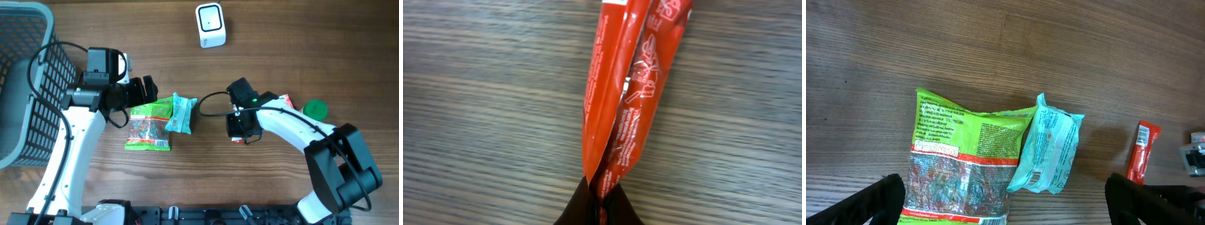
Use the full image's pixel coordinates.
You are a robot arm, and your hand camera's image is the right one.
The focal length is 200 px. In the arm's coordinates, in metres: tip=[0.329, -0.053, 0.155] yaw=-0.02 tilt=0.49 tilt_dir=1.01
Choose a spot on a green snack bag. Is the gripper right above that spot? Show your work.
Green snack bag: pixel (961, 169)
Where the gripper would land: (972, 138)
Gap right in the image ≈ -0.011 m
Gap up in the image ≈ -0.035 m
Image right, in the arm's axes = (cos(yaw), sin(yaw)) = (cos(-0.02), sin(-0.02)) = (1.000, -0.020)
Image up, in the arm's axes = (-sin(yaw), cos(yaw)) = (0.020, 1.000)
Move = gap right * image right + gap up * image up = -0.011 * (1.000, -0.020) + (-0.035) * (0.020, 1.000) = (-0.012, -0.035) m
Target = tip + move = (0.329, -0.053) + (-0.012, -0.035) = (0.317, -0.088) m
Distance to move = sqrt((-0.012)^2 + (-0.035)^2) = 0.037 m
Lined up (within 0.02 m)? 0.037 >= 0.02, so no
